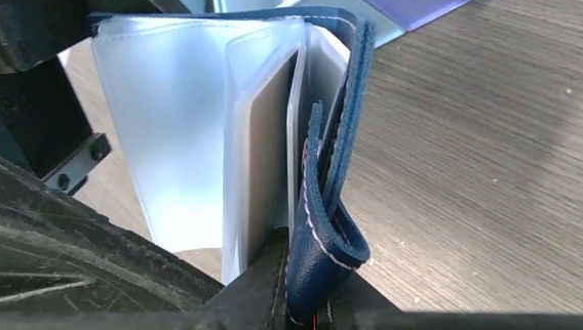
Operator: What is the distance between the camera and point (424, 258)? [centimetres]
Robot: About 24.1 cm from the camera.
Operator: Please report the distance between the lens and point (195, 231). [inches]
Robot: Its depth is about 6.1 in.
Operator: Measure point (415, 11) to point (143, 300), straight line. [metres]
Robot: Somewhere around 0.207 m.
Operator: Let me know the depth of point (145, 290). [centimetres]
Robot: Approximately 9.3 cm.
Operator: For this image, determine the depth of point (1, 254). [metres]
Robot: Looks like 0.096 m.
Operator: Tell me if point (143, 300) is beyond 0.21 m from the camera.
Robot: no
